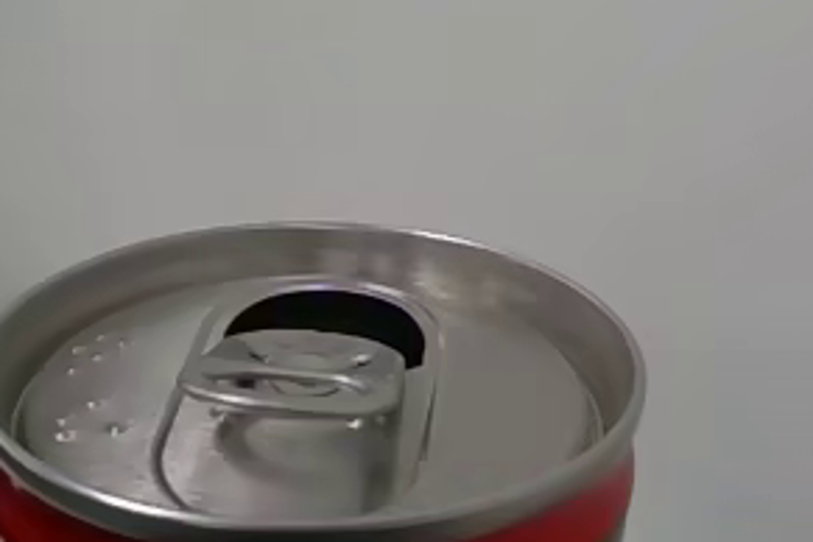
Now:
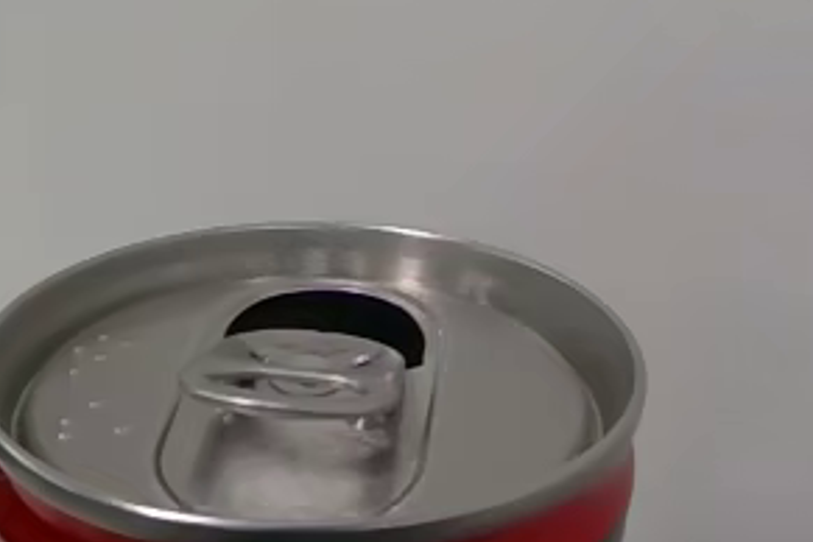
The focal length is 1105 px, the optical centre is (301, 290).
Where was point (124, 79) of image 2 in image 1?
[478, 122]
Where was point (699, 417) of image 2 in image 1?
out of view
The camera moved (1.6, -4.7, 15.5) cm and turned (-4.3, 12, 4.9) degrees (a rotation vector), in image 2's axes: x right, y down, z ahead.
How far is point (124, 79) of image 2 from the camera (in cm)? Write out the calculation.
Same point in image 1: (478, 122)
Lens distortion: small
Corrected for the turn = (478, 122) rotated by (4.3, -12, -4.9) degrees = (227, 33)
Shift in x = 227 − 124 = 103 px
Pixels from centre = 227 − 301 = -74 px
Depth = (focal length × move right − pixels from centre × move ahead) / shift = (1105 × 1.6 − (-74) × 15.5) / 103 = (1768 − (-1147)) / 103 = 2915 / 103 = 28.3 cm
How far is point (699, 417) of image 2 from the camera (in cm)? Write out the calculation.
Same point in image 1: out of view, so can't triangulate
Depth ≈ 19.5 cm
